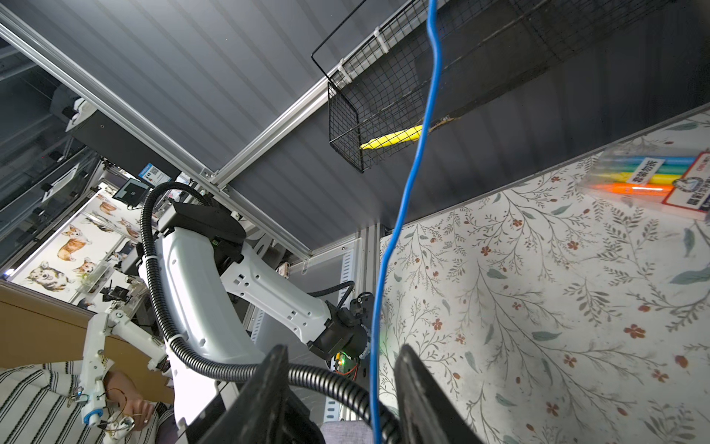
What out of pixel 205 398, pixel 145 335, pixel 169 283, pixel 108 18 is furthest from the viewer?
pixel 145 335

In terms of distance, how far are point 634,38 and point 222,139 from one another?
0.755 meters

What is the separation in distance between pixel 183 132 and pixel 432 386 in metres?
0.697

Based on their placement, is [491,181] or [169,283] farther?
[491,181]

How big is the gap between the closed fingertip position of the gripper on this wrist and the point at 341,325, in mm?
380

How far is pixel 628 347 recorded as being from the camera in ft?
1.001

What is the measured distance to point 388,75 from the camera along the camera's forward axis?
43.9cm

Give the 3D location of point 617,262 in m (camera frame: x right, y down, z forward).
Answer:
(0.392, 0.062, 0.354)

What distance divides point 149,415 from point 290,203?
2.765 ft

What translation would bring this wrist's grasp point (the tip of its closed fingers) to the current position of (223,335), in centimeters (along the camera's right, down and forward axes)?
(-10.7, 5.1, 13.2)

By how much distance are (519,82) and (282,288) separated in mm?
419

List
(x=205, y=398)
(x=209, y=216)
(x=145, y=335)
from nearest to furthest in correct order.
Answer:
(x=205, y=398), (x=209, y=216), (x=145, y=335)

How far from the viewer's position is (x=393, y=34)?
15.20 inches

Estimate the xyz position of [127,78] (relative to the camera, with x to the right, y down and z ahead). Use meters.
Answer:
(-0.443, -0.267, 0.514)

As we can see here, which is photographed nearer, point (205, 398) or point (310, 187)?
point (205, 398)

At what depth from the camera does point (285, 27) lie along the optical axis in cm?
41.5

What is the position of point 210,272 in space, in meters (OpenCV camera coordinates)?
(-0.148, 0.059, 0.280)

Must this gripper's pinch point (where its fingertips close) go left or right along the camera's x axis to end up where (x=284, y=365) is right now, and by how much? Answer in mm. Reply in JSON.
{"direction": "left", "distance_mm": 18}

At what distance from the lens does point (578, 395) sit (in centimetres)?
31.0

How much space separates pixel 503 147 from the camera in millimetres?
519

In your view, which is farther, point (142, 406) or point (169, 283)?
point (142, 406)

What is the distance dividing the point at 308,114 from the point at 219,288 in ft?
1.145

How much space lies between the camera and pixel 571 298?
1.197ft

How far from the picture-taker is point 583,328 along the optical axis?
13.40 inches

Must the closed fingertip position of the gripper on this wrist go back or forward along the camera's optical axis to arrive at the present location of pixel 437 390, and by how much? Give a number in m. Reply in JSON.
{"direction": "back", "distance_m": 0.025}

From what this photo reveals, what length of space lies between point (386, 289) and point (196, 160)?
0.570 metres

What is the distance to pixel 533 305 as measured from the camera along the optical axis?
0.389 metres
